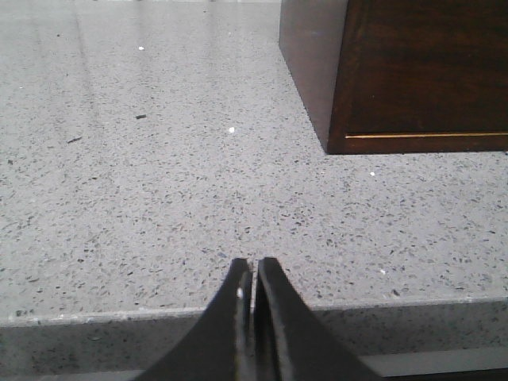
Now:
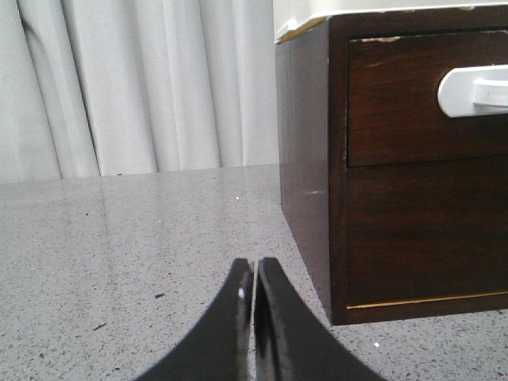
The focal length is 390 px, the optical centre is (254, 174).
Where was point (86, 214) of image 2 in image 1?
[58, 35]
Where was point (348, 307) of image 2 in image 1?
[346, 136]
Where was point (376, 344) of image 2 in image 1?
[372, 173]
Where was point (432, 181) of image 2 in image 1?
out of view
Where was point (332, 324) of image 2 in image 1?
[326, 153]
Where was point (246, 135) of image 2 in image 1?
out of view
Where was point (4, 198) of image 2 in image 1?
out of view
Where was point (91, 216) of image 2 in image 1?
[63, 37]
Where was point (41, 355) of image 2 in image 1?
[10, 162]
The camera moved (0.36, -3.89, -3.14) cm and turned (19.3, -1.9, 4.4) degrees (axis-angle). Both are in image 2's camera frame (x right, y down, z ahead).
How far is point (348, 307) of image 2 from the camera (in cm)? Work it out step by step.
In image 1: (346, 136)
Lens distortion: small
Corrected for the turn = (346, 136) rotated by (-19.3, 1.9, -4.4) degrees = (364, 262)
Shift in y = 262 − 307 = -45 px
Pixels from centre = 262 − 174 = 88 px
Depth = (focal length × move down − pixels from centre × move ahead) / shift = (390 × (-3.89) − 88 × (-3.14)) / (-45) = (-1517.1 − (-276.32)) / (-45) = -1240.78 / (-45) = 27.6 cm
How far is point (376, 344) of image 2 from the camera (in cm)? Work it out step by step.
In image 1: (372, 173)
Lens distortion: small
Corrected for the turn = (372, 173) rotated by (-19.3, 1.9, -4.4) degrees = (398, 300)
Shift in y = 300 − 344 = -44 px
Pixels from centre = 300 − 174 = 126 px
Depth = (focal length × move down − pixels from centre × move ahead) / shift = (390 × (-3.89) − 126 × (-3.14)) / (-44) = (-1517.1 − (-395.64)) / (-44) = -1121.46 / (-44) = 25.5 cm
